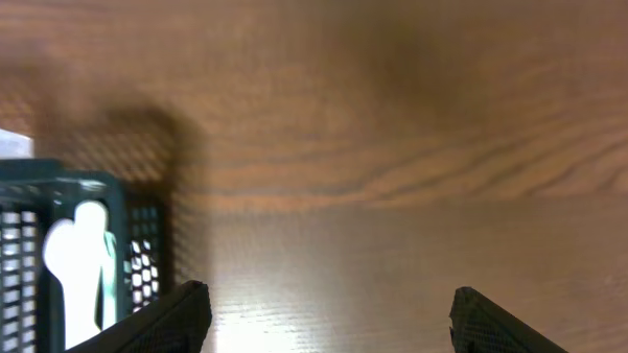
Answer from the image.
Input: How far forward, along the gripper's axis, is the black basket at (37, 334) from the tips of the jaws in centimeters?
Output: 13.1 cm
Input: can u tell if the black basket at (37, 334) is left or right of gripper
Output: Left
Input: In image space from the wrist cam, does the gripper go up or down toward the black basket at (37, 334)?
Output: Down
